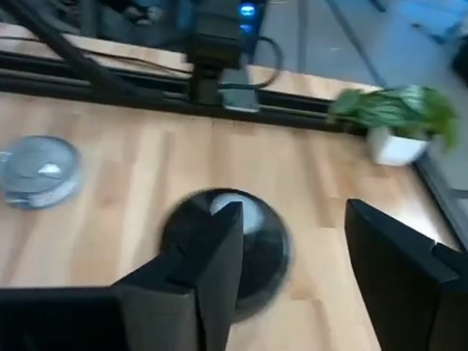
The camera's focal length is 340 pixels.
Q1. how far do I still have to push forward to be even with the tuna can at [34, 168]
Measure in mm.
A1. 241

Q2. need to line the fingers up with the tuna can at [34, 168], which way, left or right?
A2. left

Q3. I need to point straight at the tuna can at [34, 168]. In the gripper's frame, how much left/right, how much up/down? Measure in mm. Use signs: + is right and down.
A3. [-266, 80]

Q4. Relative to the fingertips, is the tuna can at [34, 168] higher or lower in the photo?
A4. higher

